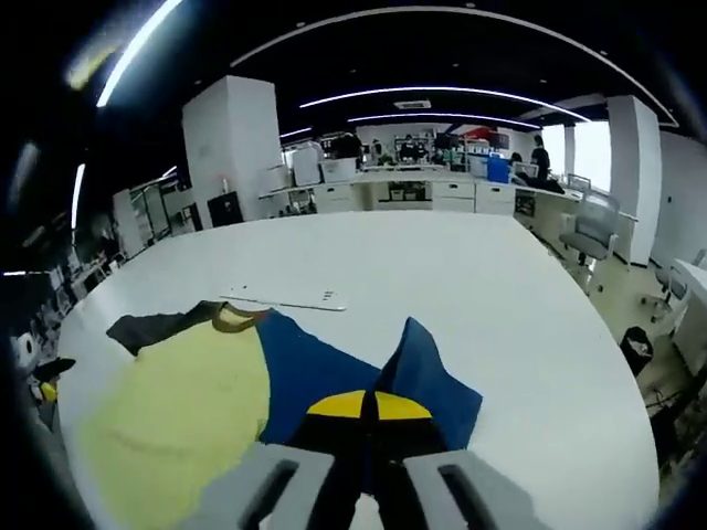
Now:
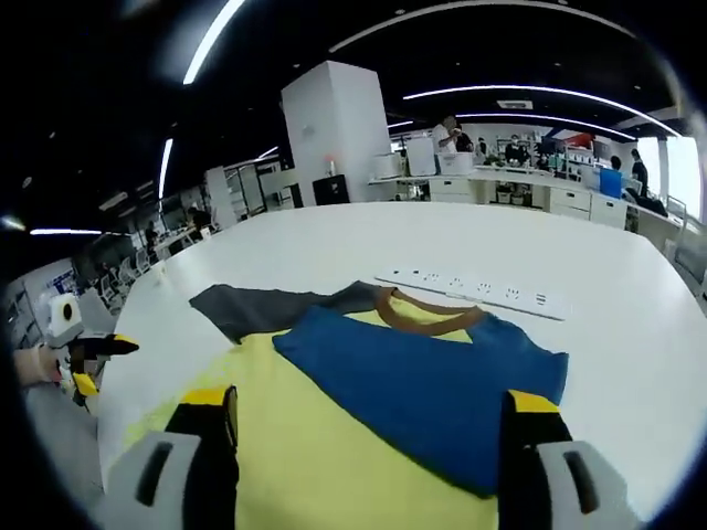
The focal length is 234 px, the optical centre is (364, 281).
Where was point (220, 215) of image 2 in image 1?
[127, 243]
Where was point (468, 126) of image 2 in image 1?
[365, 128]
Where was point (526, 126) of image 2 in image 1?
[425, 124]
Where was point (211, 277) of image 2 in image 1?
[119, 310]
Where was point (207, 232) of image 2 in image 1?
[114, 265]
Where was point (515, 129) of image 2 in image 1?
[413, 128]
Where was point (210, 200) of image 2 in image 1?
[118, 227]
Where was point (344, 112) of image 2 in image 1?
[237, 128]
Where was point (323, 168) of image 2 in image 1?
[217, 186]
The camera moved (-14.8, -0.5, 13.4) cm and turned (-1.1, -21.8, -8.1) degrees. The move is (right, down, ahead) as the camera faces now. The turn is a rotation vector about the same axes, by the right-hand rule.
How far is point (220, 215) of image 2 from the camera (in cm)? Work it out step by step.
Match in image 1: (127, 243)
Lens distortion: too large to triangulate
Depth ≈ 502.2 cm
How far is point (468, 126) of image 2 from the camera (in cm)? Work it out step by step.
Match in image 1: (365, 128)
Lens distortion: too large to triangulate
Depth ≈ 463.4 cm
